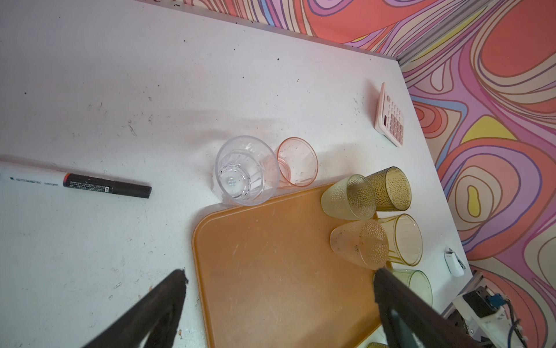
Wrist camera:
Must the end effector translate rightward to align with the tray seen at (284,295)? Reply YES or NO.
YES.

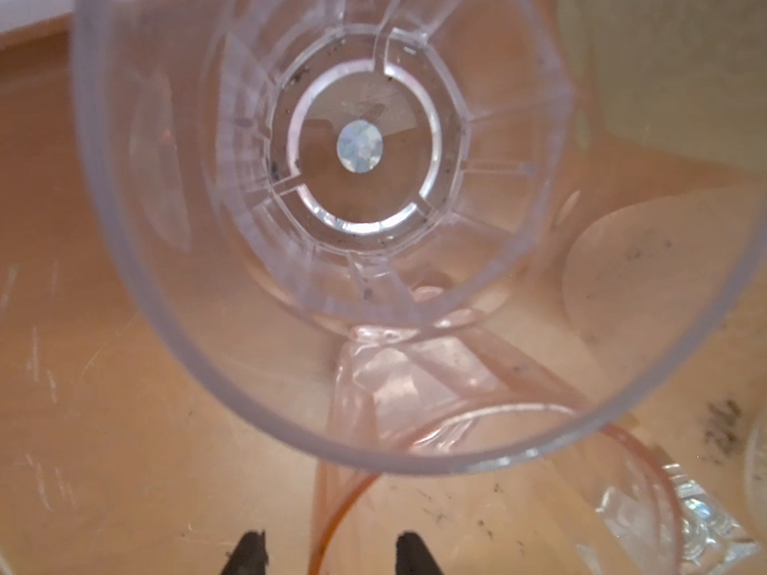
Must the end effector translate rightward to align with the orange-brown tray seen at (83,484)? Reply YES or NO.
NO.

